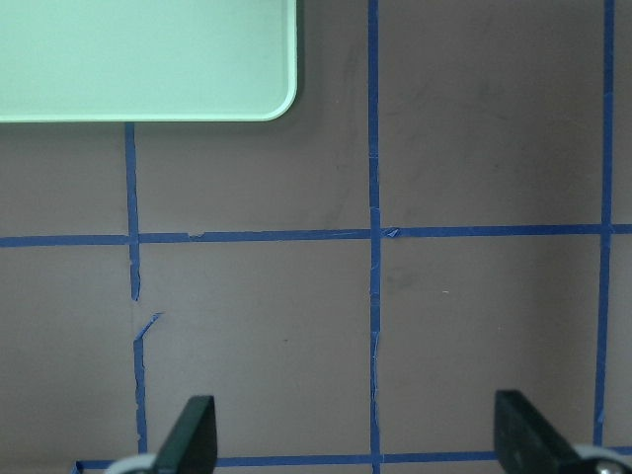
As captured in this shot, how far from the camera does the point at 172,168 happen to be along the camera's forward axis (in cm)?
45.4

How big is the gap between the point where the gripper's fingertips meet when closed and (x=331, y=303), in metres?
0.305

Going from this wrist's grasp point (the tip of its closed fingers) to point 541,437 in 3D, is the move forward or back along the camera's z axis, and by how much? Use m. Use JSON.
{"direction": "back", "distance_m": 0.045}

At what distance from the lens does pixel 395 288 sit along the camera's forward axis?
18.32 inches

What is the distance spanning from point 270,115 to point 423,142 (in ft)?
0.501

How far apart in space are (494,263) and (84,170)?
16.53 inches

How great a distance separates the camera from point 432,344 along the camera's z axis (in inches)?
18.50

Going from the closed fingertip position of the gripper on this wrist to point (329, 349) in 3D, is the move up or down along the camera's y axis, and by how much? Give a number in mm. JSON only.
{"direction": "down", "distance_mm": 55}

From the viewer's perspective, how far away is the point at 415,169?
0.457 meters

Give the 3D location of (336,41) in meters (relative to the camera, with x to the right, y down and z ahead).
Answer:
(0.018, -0.192, 0.447)

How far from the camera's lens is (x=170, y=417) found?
47.2 cm

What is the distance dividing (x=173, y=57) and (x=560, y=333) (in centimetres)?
47.7

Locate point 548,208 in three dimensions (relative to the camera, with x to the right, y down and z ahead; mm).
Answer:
(233, -30, 461)

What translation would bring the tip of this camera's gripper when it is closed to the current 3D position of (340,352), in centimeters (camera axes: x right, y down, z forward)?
(1.1, 5.8, 30.9)

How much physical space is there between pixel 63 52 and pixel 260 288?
29.8 cm

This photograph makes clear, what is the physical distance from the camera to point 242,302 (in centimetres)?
46.4

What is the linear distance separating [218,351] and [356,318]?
14.5cm

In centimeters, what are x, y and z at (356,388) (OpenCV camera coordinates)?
(4.1, 15.5, 47.2)

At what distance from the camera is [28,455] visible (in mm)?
473

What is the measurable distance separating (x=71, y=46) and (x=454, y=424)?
21.17 inches

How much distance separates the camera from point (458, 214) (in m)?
0.461

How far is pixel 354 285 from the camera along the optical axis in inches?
18.29
